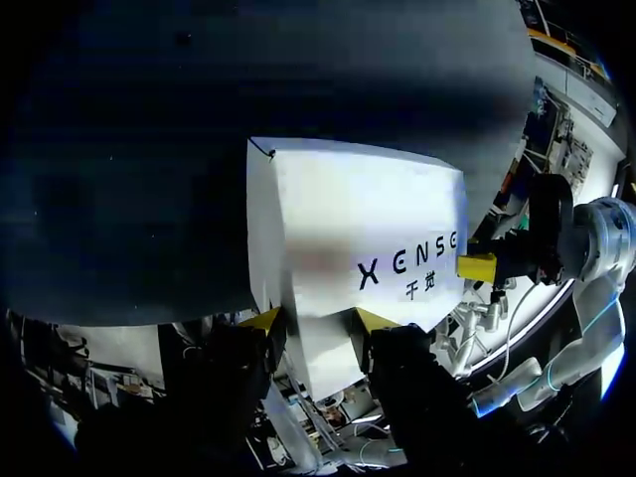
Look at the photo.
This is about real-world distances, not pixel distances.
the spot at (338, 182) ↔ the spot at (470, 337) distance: 146.6 cm
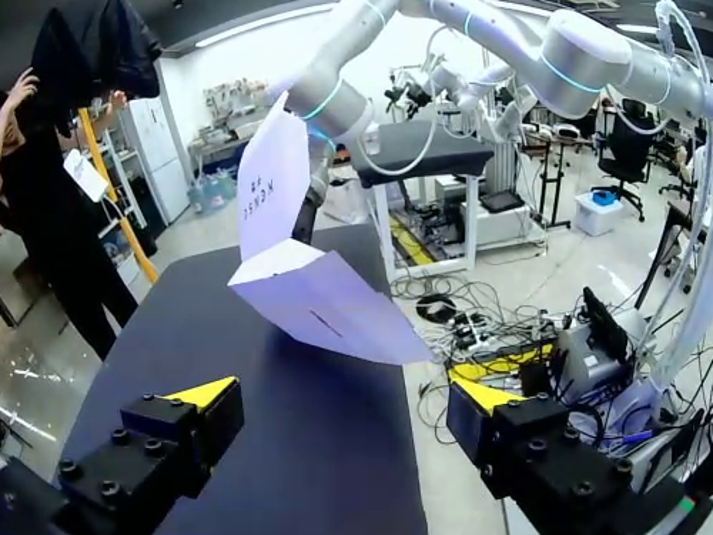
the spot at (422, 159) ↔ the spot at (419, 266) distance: 70.9 cm
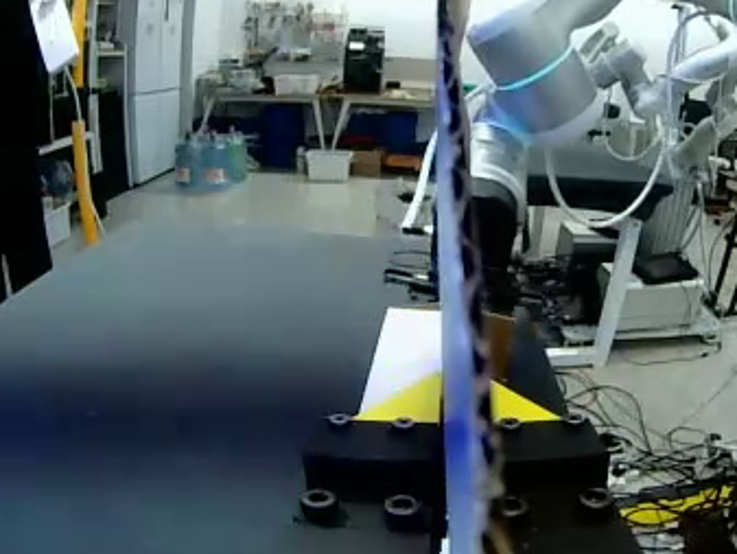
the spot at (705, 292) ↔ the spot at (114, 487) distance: 235.6 cm
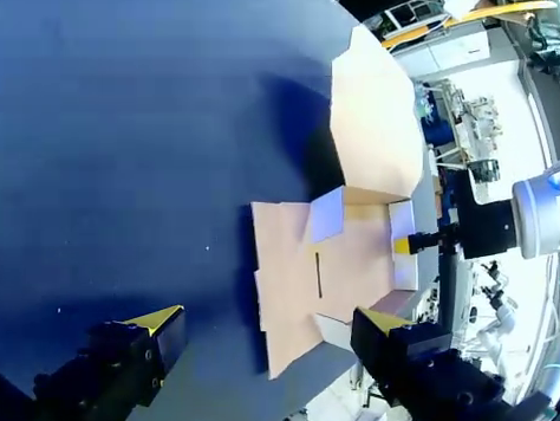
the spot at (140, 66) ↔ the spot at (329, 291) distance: 25.1 cm
